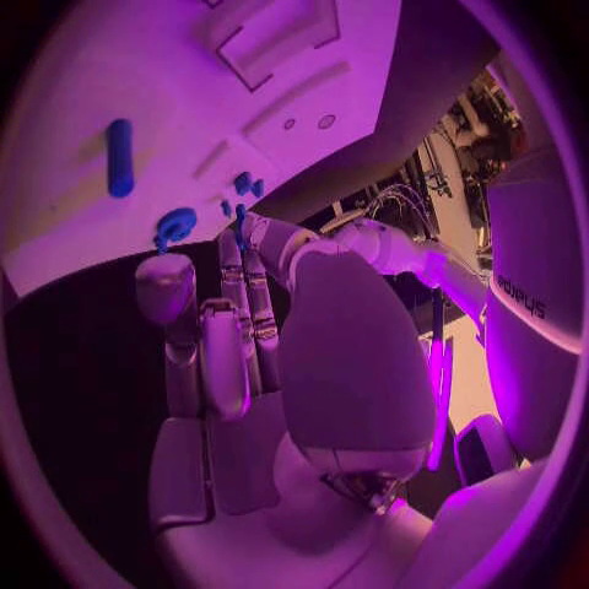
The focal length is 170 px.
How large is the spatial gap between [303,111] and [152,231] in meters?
0.23

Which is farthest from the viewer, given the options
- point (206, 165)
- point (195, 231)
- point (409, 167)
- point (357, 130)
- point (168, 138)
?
point (409, 167)

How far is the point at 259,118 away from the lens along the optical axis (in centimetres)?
11.9

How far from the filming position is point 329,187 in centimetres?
42.9

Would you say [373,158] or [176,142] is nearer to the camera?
[176,142]

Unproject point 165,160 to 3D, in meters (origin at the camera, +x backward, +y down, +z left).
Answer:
(-0.104, -0.096, 0.112)

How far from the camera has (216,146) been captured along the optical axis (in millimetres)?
127

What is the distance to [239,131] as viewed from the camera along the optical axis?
0.12 m

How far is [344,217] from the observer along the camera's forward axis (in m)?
1.51

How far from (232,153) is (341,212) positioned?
156.7cm

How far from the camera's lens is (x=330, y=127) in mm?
167

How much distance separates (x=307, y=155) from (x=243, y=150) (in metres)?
0.11

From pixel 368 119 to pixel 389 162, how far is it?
315 mm

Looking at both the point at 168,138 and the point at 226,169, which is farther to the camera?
the point at 226,169

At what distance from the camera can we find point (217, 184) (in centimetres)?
18.6

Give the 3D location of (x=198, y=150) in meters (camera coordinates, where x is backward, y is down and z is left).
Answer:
(-0.119, -0.108, 0.087)

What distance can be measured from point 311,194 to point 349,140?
0.712 feet

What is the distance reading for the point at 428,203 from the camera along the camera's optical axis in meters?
0.50

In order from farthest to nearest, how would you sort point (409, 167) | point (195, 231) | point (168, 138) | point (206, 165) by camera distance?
point (409, 167) → point (195, 231) → point (206, 165) → point (168, 138)

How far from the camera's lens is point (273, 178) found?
0.805ft

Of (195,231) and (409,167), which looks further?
(409,167)

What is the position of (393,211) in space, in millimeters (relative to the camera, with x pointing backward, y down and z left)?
(-1254, -593, -918)

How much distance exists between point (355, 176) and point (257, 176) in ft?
1.13
